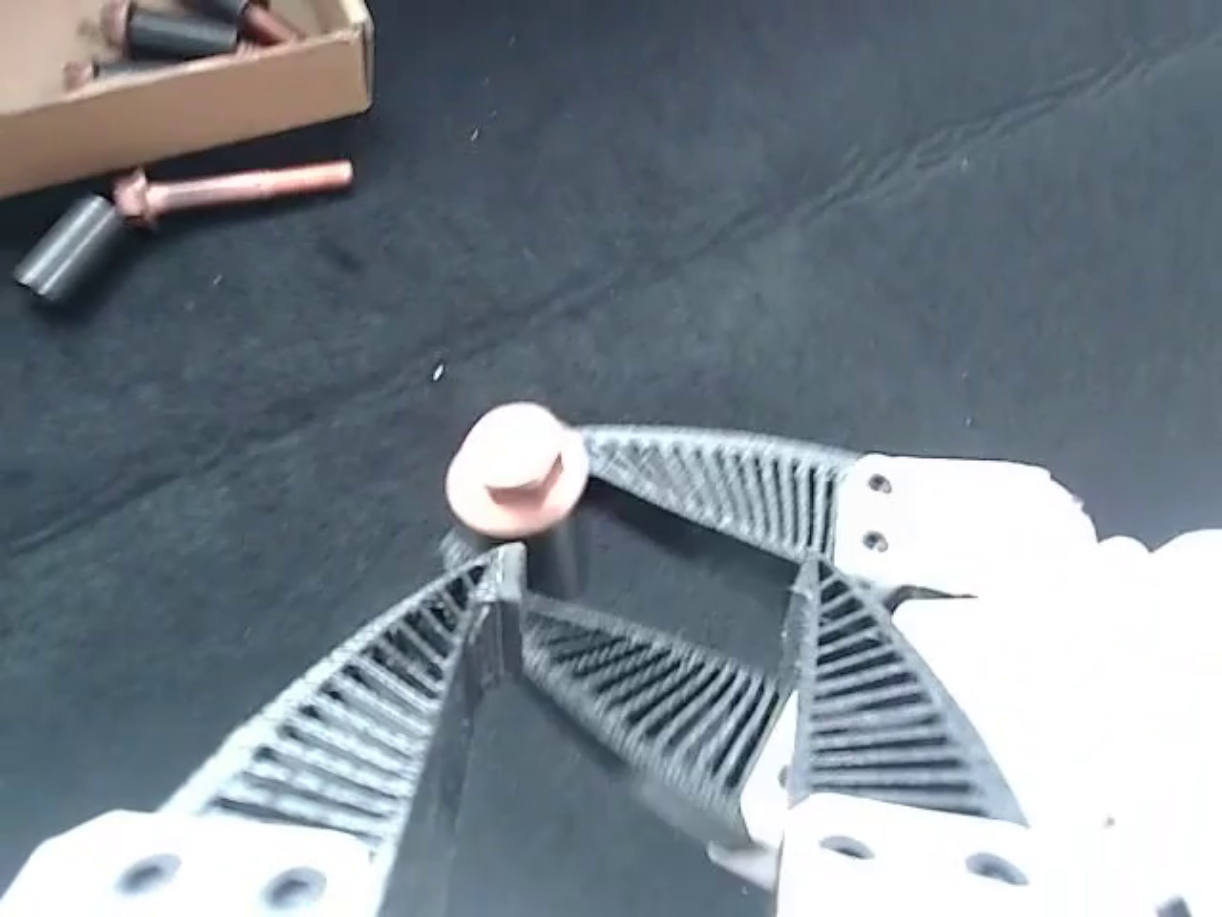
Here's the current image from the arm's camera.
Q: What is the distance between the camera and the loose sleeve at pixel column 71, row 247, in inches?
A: 10.8 in.
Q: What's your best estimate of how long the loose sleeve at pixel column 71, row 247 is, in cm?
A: 3.8 cm.
